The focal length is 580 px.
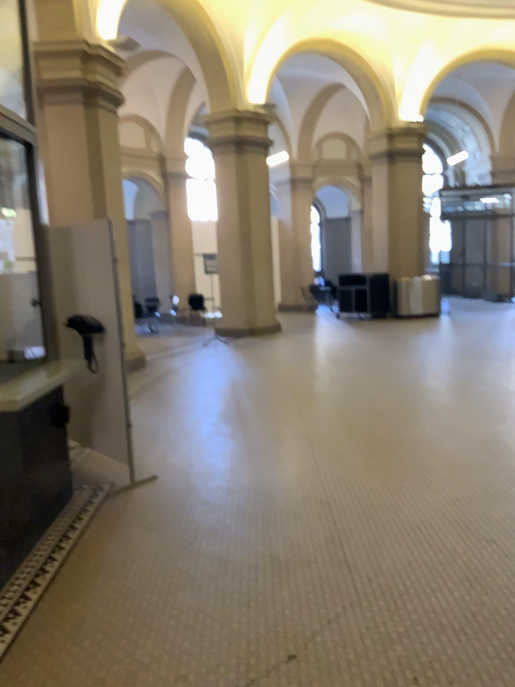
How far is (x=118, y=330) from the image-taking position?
14.0 feet

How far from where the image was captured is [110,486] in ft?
13.5

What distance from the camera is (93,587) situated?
283 cm

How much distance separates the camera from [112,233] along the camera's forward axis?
4.12m

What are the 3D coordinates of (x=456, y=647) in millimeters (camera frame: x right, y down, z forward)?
(795, 1237, 2297)

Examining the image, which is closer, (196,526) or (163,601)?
(163,601)

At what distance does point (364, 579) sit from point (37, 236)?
3321 millimetres

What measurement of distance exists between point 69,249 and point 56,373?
1215 millimetres

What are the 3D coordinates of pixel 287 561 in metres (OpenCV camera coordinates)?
(0.16, 1.16, 2.98)

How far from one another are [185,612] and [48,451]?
157cm

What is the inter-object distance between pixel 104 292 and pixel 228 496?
1.67m

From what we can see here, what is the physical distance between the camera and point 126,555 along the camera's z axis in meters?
3.12

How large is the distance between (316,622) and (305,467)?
5.95 ft

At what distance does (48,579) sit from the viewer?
2930 mm

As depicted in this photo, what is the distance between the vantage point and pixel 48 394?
3.72 m

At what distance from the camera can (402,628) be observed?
242 cm

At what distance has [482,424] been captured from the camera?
197 inches

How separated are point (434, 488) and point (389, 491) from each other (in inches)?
11.9

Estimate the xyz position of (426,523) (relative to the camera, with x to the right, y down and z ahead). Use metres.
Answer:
(0.98, 1.08, 3.32)
